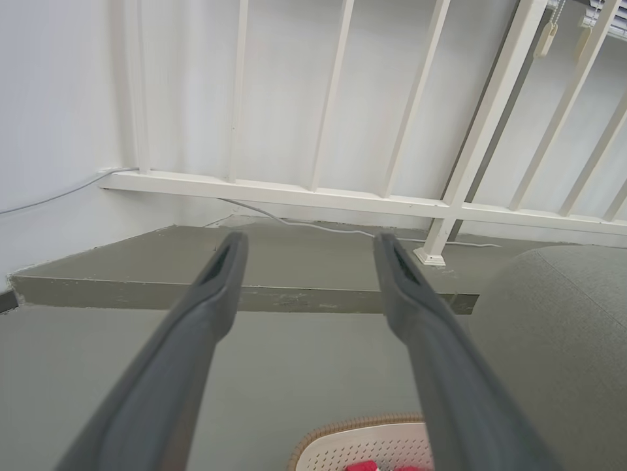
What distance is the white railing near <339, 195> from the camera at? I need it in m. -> 0.756m
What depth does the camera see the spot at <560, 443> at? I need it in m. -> 0.445m
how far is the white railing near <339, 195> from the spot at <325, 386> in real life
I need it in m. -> 0.407m
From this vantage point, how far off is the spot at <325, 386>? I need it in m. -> 0.602m
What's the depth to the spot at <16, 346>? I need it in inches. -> 21.0in
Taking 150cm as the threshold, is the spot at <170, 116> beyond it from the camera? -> no
